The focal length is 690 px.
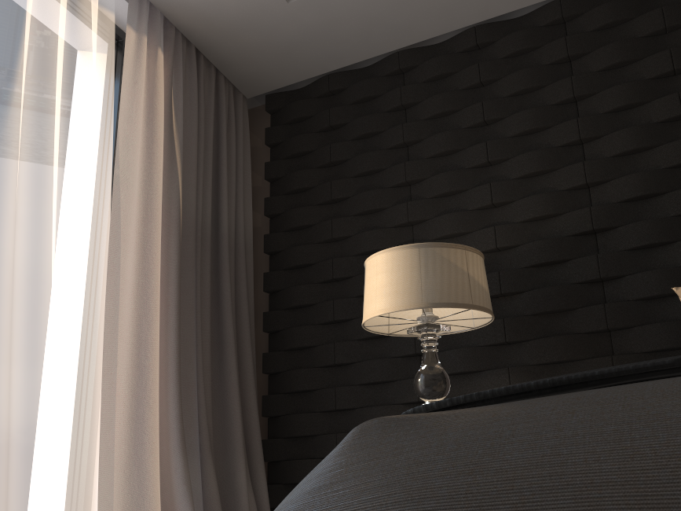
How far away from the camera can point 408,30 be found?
3.24 meters

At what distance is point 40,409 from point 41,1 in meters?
1.40

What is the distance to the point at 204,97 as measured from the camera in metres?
3.37

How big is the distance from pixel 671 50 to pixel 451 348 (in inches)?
59.2

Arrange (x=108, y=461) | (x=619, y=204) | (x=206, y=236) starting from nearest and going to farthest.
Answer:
1. (x=108, y=461)
2. (x=619, y=204)
3. (x=206, y=236)

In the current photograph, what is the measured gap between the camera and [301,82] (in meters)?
3.77

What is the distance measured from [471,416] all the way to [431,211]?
2.47 metres

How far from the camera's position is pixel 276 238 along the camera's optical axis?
137 inches

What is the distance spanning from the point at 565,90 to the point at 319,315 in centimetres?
149

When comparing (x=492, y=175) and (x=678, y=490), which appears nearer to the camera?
(x=678, y=490)

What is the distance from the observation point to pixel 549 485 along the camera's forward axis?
498 millimetres

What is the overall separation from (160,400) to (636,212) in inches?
77.9

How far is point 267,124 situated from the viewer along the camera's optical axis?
3820mm

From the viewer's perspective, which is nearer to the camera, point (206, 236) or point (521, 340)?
point (521, 340)

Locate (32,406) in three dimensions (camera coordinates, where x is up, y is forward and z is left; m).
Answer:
(-0.46, 2.21, 0.94)

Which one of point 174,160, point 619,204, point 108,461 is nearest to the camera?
point 108,461

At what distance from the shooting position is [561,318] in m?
2.67

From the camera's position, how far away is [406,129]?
3.24 m

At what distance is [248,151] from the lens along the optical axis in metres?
3.72

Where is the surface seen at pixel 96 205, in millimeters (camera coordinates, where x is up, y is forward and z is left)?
(183, 2617, 892)

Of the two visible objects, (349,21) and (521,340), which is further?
(349,21)

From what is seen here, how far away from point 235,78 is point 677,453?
3.41m

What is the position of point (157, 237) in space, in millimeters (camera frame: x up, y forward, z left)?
(73, 2801, 720)
